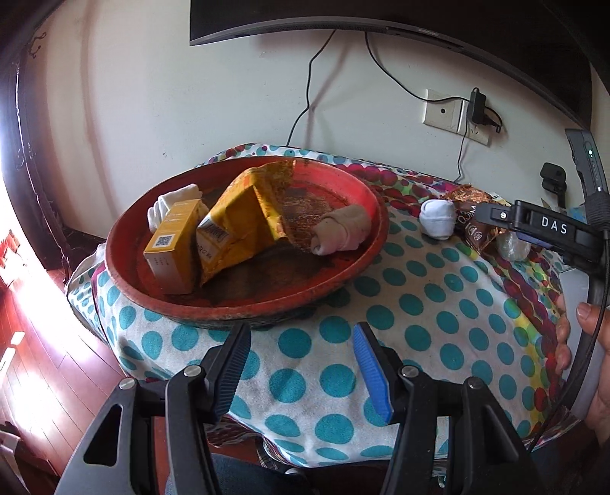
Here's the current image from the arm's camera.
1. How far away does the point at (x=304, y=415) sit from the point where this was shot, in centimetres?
That's 12.3 centimetres.
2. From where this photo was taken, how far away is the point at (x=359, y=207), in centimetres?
Estimated at 23.7 centimetres.
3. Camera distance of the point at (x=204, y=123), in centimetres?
About 52.5 centimetres from the camera.
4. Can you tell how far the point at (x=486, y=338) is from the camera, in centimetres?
I'd say 15.5 centimetres.
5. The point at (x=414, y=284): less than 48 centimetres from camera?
yes
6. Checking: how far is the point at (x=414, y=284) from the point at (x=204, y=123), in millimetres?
Around 638 millimetres, point to point.
